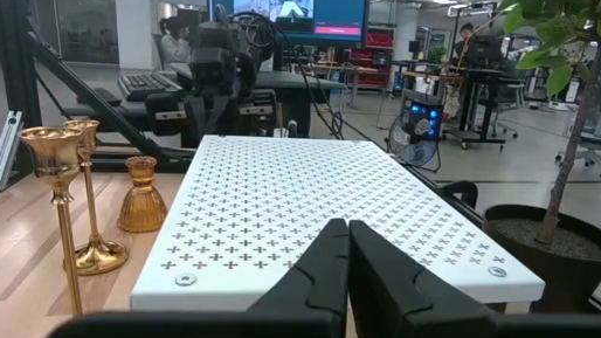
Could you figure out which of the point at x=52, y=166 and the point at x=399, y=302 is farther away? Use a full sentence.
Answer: In this photo, of the point at x=52, y=166 and the point at x=399, y=302, the more distant one is the point at x=52, y=166.
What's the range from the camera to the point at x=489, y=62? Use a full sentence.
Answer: Along the camera's viewing axis, the point at x=489, y=62 is 446.6 cm out.
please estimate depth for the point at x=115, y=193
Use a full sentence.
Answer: Looking through the camera, the point at x=115, y=193 is about 62.7 cm away.
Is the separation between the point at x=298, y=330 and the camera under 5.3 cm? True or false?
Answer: true
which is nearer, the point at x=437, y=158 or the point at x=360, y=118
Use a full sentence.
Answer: Comparing the point at x=437, y=158 with the point at x=360, y=118, the nearer to the camera is the point at x=437, y=158.
